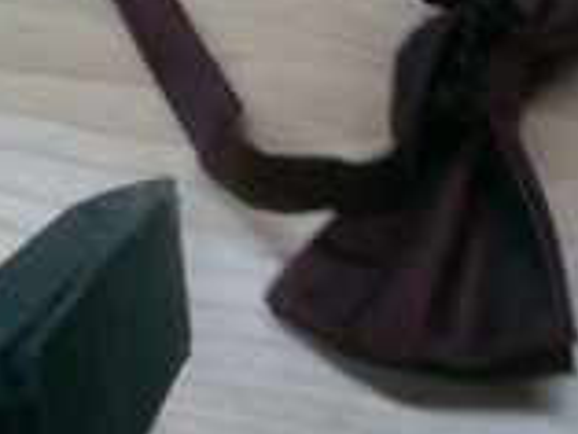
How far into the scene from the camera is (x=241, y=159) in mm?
161

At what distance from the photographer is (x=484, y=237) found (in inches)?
5.69

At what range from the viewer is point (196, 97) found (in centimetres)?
18.6

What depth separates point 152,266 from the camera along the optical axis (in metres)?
0.091

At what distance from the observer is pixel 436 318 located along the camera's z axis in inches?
5.44

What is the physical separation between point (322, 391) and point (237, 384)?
0.016 metres

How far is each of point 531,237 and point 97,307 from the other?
8.4 cm

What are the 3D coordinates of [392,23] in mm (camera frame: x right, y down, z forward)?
(25, -46, 188)

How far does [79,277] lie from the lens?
78 mm

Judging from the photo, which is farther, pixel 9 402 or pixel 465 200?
pixel 465 200

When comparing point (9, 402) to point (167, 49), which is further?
point (167, 49)

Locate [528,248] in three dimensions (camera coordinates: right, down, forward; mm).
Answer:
(43, 6, 138)

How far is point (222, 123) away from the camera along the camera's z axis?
0.581 feet

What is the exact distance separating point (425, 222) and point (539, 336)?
30 mm

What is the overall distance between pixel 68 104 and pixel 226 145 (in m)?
0.048

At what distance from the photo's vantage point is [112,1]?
0.686 feet

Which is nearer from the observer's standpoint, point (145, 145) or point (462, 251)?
point (462, 251)
